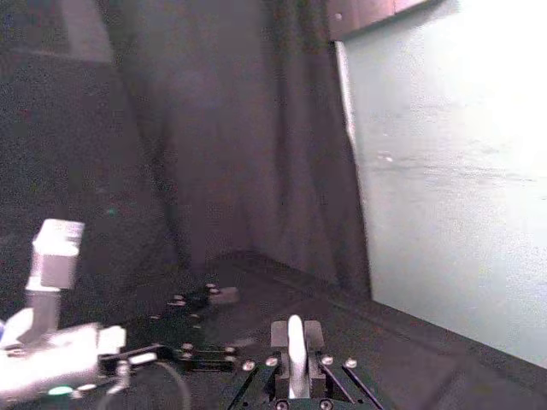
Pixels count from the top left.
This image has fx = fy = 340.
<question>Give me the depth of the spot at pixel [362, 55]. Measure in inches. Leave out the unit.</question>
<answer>30.8</answer>
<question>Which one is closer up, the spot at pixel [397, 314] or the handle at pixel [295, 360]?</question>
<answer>handle at pixel [295, 360]</answer>
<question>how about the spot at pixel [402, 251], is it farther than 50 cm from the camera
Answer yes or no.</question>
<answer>Yes</answer>
